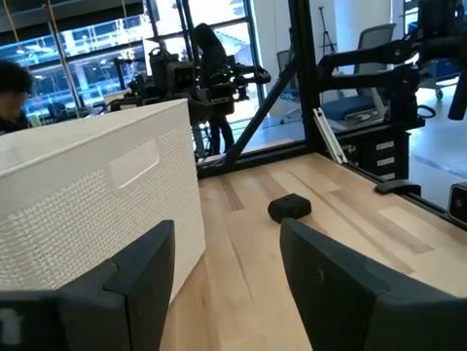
In gripper-forward terms, how far away is the black block near (x=289, y=207) from the tips? In centimetres, please. Leave out the unit.
35.8
Right or left: which way to slide the gripper toward the black block near (x=289, y=207)?
right
